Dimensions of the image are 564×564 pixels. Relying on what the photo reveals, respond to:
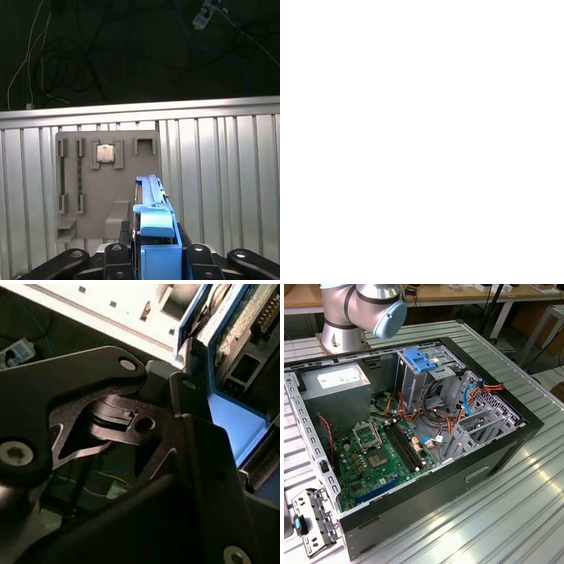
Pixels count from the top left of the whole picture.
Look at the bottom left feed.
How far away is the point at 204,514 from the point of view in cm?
7.2

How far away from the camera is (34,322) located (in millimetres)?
1398

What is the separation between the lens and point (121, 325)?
0.477 m

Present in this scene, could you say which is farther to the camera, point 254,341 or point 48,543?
point 254,341

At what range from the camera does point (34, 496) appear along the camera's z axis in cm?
7.2

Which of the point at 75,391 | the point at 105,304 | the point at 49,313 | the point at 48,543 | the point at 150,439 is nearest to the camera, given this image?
the point at 48,543

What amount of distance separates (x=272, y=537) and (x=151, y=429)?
0.158 ft

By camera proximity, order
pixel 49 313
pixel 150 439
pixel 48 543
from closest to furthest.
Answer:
1. pixel 48 543
2. pixel 150 439
3. pixel 49 313

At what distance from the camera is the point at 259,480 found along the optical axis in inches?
4.87

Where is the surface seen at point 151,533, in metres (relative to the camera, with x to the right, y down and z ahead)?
(0.002, 0.021, 0.072)

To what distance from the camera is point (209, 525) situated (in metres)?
0.070

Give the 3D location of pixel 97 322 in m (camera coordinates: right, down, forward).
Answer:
(-0.052, -0.128, 0.475)

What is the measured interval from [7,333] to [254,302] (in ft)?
4.701

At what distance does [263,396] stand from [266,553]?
0.065 m

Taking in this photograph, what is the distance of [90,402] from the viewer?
9.8 centimetres

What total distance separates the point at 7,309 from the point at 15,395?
1.425 m

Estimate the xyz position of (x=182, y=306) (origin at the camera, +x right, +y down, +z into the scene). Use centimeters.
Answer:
(5.1, -14.1, 43.9)

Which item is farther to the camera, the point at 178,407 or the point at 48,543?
the point at 178,407

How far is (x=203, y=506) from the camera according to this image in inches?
2.89

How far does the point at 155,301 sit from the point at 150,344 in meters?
0.058

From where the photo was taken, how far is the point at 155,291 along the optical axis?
43.8cm

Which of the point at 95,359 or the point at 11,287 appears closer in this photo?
the point at 95,359
